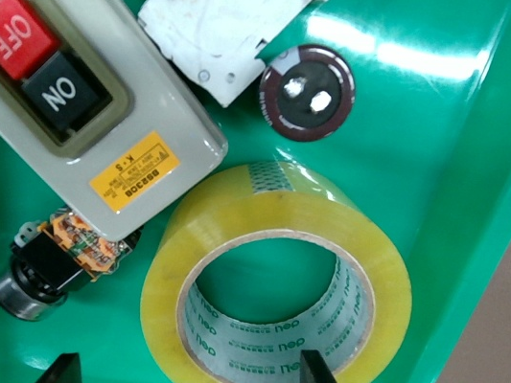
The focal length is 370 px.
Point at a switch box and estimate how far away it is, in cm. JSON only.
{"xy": [54, 61], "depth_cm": 11.1}
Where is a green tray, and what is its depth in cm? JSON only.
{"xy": [425, 152], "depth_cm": 17.4}
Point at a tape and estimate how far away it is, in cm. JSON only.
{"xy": [235, 365], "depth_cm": 17.9}
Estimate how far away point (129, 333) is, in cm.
21.5
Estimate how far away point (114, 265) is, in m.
0.170
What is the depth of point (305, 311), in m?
0.207
